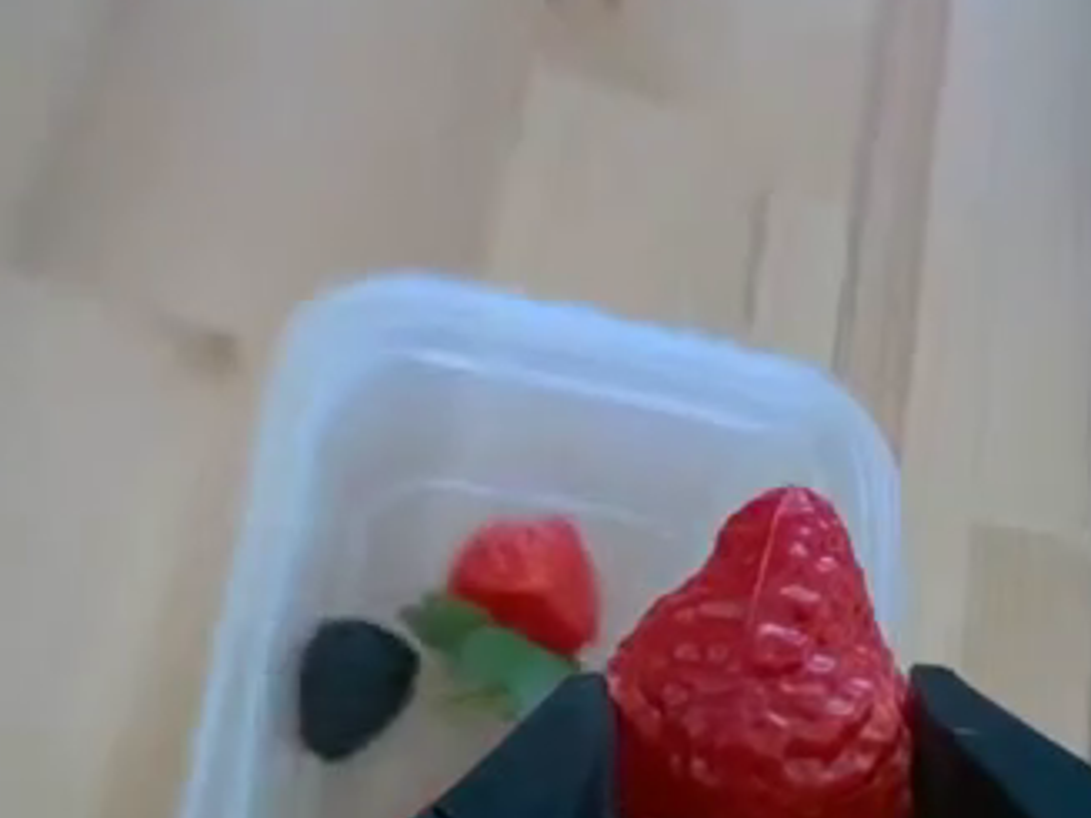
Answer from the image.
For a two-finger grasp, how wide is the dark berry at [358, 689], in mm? I'd estimate 22 millimetres.
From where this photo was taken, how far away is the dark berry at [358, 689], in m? Depth: 0.211 metres.
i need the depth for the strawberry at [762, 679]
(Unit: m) 0.097 metres, roughly.
